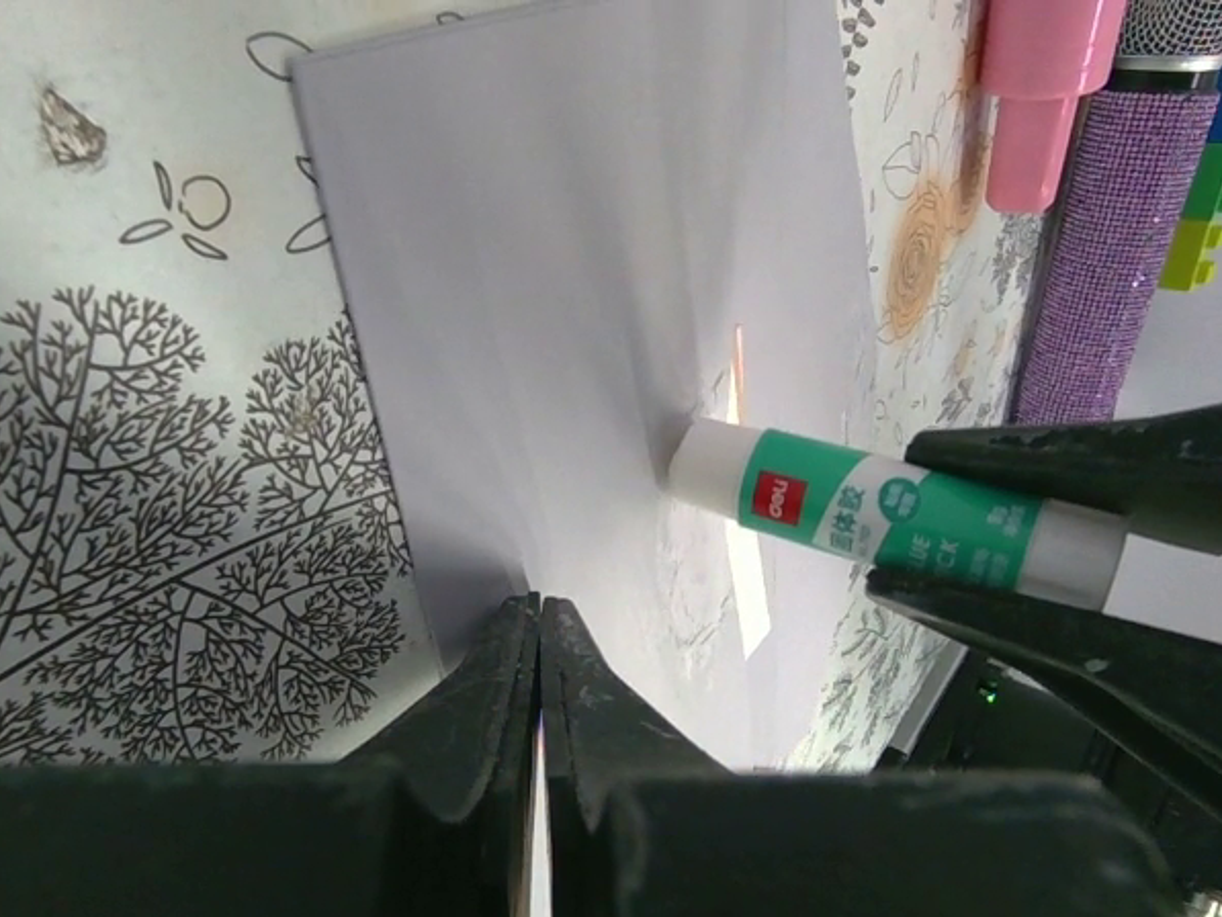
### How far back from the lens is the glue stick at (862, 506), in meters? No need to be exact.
0.15 m.

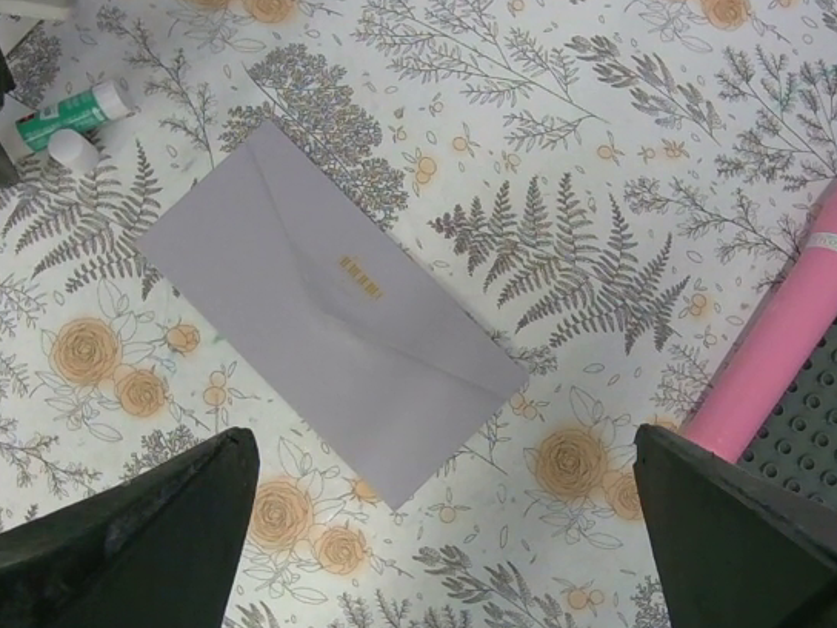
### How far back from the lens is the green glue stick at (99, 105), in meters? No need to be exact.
0.38 m.

